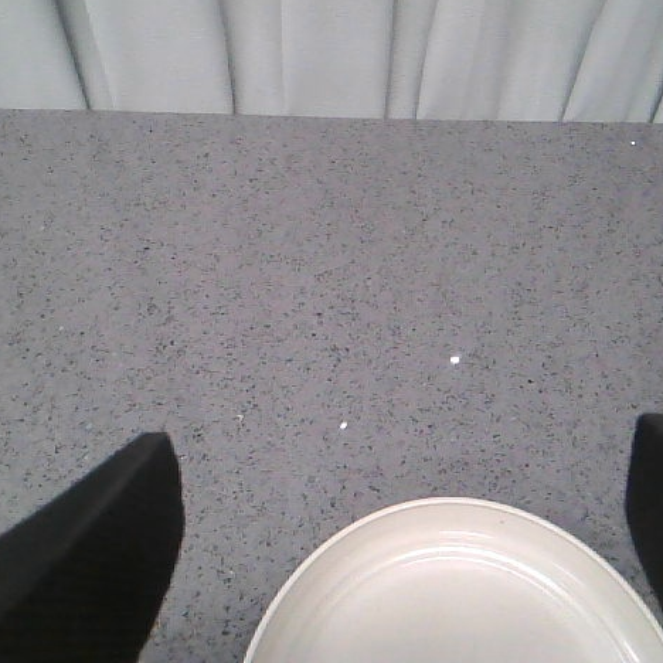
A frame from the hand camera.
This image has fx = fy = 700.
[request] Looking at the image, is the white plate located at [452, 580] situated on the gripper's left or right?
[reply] Right!
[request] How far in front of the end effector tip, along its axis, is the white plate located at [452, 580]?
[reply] 6.7 in in the pointing direction.
